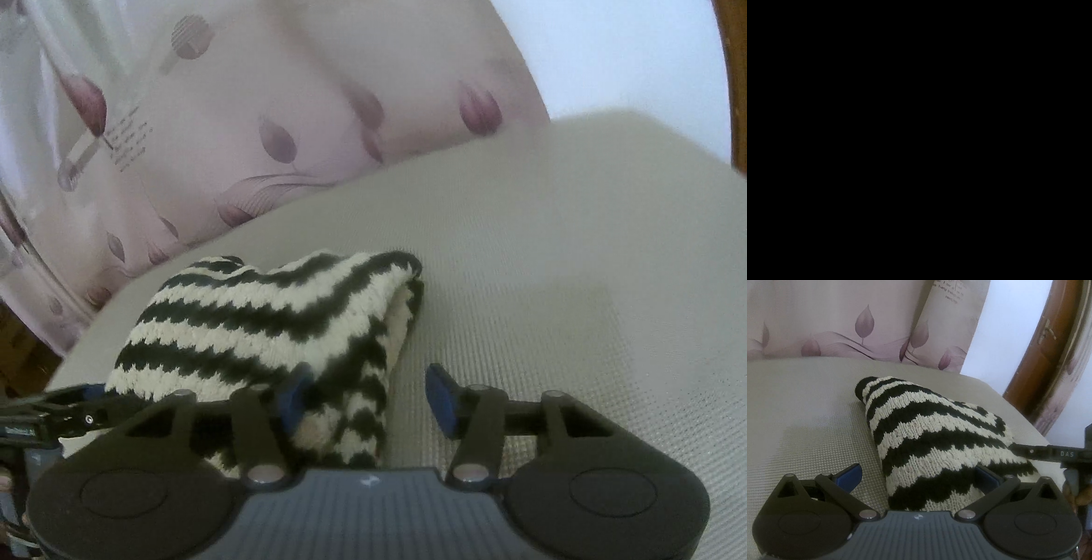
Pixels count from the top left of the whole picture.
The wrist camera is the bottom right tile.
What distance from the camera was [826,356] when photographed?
0.384 metres

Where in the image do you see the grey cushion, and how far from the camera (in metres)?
(802, 419), 0.200 metres

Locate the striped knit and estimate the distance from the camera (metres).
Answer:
(933,441), 0.138 metres

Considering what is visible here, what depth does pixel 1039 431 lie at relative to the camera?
3.726 ft

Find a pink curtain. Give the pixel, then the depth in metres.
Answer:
[841, 320], 0.340 metres

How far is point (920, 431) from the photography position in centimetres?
14.4

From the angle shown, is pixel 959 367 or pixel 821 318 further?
pixel 959 367

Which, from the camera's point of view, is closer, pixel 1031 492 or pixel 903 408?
pixel 1031 492

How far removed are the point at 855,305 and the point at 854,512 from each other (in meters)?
0.450

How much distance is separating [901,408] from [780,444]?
0.523ft

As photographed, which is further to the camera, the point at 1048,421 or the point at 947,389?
the point at 1048,421

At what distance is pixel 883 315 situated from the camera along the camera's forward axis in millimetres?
385

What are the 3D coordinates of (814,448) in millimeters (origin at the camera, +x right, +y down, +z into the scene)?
(-127, 33, 173)

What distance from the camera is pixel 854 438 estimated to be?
209mm

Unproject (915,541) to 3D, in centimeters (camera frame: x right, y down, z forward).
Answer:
(-0.1, 4.1, 4.6)

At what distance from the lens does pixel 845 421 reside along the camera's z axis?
0.228 m

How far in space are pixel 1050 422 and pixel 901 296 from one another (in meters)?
1.449

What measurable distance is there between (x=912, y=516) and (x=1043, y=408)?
1294 mm

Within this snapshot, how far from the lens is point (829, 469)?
0.160m

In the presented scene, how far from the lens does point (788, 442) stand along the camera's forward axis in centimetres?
16.1
